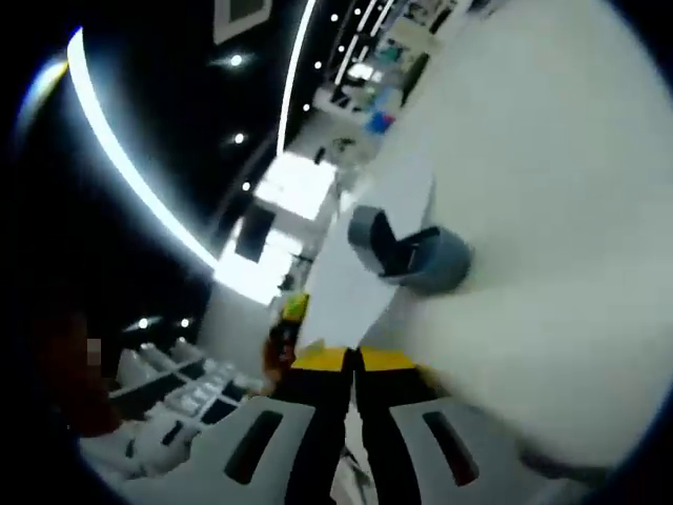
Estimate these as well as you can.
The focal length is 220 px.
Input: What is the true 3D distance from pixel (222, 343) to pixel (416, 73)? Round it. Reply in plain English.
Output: About 479cm, straight-line.
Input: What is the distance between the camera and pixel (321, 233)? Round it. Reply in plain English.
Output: 453cm from the camera.
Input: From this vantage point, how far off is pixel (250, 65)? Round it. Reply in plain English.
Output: 230cm or so.
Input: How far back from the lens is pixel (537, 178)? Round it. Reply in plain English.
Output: Estimated at 7cm.
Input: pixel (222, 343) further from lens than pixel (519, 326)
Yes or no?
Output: yes
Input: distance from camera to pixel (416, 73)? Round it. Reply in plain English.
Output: Its depth is about 46cm.
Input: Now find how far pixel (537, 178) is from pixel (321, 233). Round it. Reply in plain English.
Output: ~452cm
